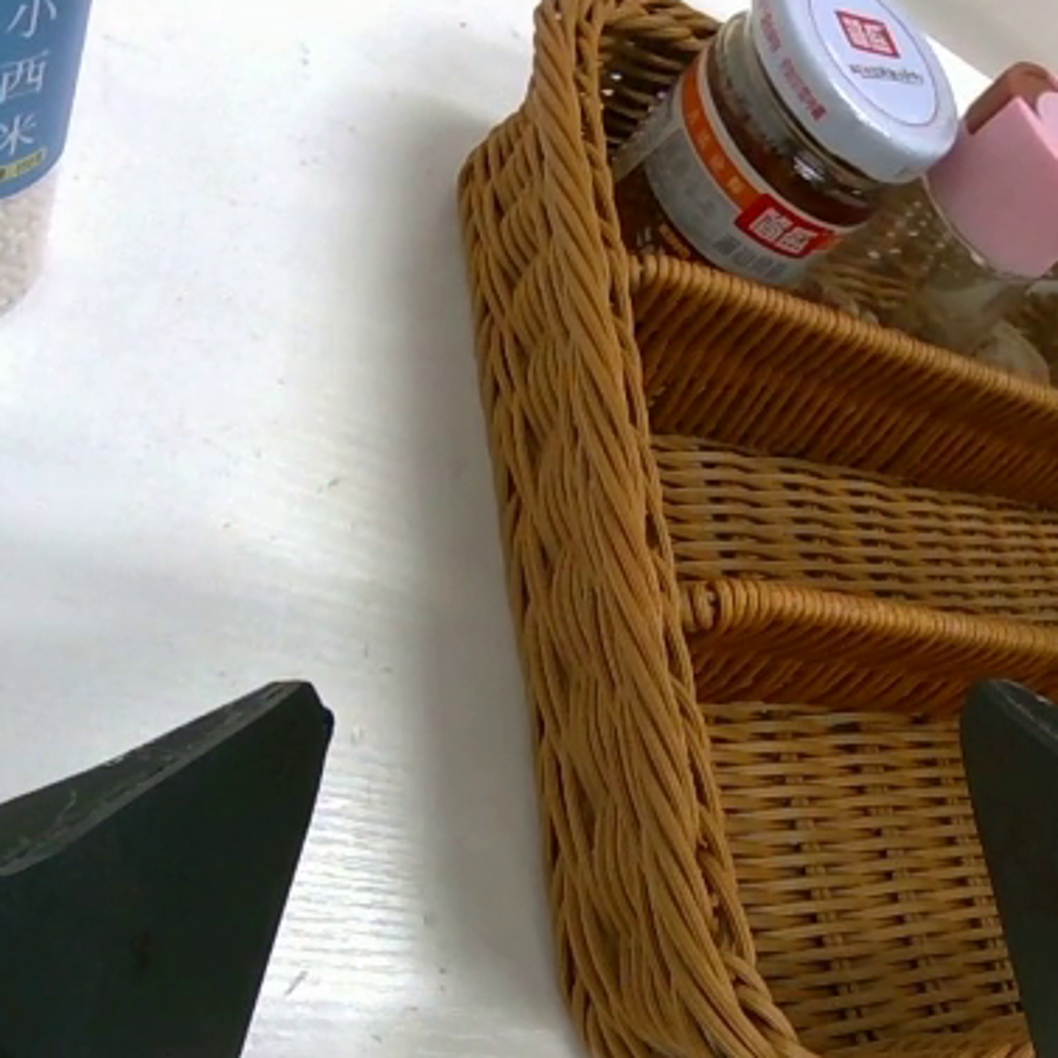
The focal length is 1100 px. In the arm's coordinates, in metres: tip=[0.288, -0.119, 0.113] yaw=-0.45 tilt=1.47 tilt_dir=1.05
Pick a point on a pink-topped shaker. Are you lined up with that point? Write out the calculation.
Pink-topped shaker: pixel (1034, 175)
Going straight down, the gripper lands at: (369, 889)
Error right in the picture ≈ 0.106 m
Error up in the picture ≈ 0.171 m
Picture right, in the arm's axes = (cos(yaw), sin(yaw)) = (cos(-0.45), sin(-0.45)) = (0.900, -0.435)
Picture up, in the arm's axes = (-sin(yaw), cos(yaw)) = (0.435, 0.900)
Move = error right × picture right + error up × picture up = 0.106 × (0.900, -0.435) + 0.171 × (0.435, 0.900) = (0.170, 0.108) m
Goal = tip + move = (0.288, -0.119) + (0.170, 0.108) = (0.458, -0.011) m
Length of the move = √(0.170² + 0.108²) = 0.201 m
Lined up (within 0.02 m)? 0.201 ≥ 0.02, so no
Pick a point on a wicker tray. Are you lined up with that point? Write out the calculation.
Wicker tray: pixel (789, 520)
Going straight down, the gripper lands at: (369, 889)
Error right in the picture ≈ 0.106 m
Error up in the picture ≈ 0.125 m
Picture right, in the arm's axes = (cos(yaw), sin(yaw)) = (cos(-0.45), sin(-0.45)) = (0.900, -0.435)
Picture up, in the arm's axes = (-sin(yaw), cos(yaw)) = (0.435, 0.900)
Move = error right × picture right + error up × picture up = 0.106 × (0.900, -0.435) + 0.125 × (0.435, 0.900) = (0.150, 0.066) m
Goal = tip + move = (0.288, -0.119) + (0.150, 0.066) = (0.438, -0.053) m
Length of the move = √(0.150² + 0.066²) = 0.164 m
Lined up (within 0.02 m)? 0.164 ≥ 0.02, so no
